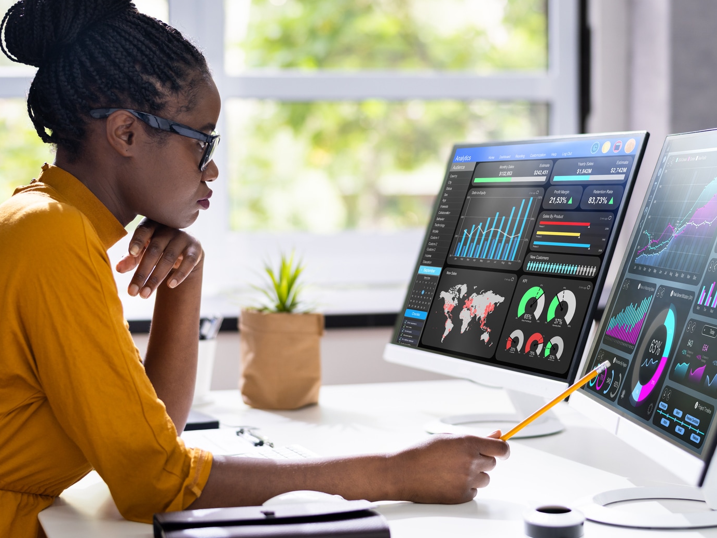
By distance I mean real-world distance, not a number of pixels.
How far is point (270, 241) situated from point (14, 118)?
80 centimetres

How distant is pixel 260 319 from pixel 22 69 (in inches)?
49.4

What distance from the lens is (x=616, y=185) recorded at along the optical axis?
1464mm

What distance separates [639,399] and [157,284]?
2.69 feet

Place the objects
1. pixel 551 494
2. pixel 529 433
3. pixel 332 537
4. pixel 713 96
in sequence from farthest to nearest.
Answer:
1. pixel 713 96
2. pixel 529 433
3. pixel 551 494
4. pixel 332 537

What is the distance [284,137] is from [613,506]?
1.89 metres

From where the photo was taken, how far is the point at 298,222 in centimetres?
291

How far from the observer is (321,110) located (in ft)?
9.49

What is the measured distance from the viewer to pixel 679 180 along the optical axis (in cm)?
126

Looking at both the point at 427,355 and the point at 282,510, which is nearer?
the point at 282,510

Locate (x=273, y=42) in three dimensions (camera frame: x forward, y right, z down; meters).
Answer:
(2.85, -0.25, -0.67)

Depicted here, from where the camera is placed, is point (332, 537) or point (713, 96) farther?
point (713, 96)

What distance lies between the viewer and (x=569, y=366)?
4.72 feet

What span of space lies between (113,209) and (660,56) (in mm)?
1922

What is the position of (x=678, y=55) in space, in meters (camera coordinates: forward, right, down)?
(2.75, 0.92, -0.61)

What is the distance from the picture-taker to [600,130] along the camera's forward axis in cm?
289

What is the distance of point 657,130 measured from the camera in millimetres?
2775

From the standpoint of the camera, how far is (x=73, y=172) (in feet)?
4.50

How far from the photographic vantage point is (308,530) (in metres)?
1.02

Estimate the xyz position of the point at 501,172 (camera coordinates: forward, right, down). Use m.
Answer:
(1.71, 0.26, -0.17)

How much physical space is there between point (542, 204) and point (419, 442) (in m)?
0.54

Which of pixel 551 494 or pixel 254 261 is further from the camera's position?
pixel 254 261

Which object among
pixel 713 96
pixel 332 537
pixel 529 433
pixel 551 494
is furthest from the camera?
pixel 713 96
